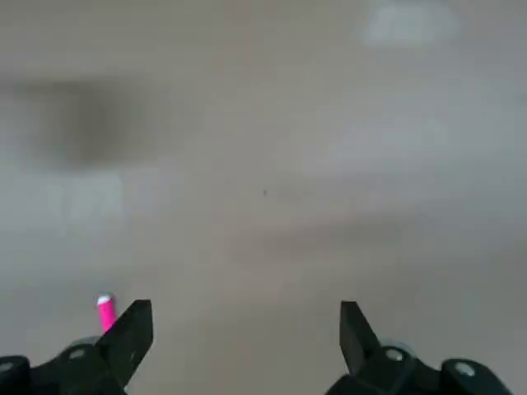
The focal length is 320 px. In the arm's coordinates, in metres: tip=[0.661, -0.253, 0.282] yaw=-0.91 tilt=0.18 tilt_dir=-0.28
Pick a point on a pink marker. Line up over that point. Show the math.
Pink marker: at (104, 300)
Going straight down, the gripper lands at: (231, 235)
Gap right in the picture ≈ -0.165 m
Gap up in the picture ≈ -0.083 m
Picture right, in the arm's axes = (cos(yaw), sin(yaw)) = (cos(-0.91), sin(-0.91)) = (0.614, -0.790)
Picture up, in the arm's axes = (-sin(yaw), cos(yaw)) = (0.790, 0.614)
Move = gap right × picture right + gap up × picture up = -0.165 × (0.614, -0.790) + (-0.083) × (0.790, 0.614) = (-0.167, 0.079) m
Goal = tip + move = (0.661, -0.253) + (-0.167, 0.079) = (0.494, -0.174) m
Distance to move = √((-0.167)² + 0.079²) = 0.185 m
Already lined up (within 0.02 m)? 0.185 ≥ 0.02, so no
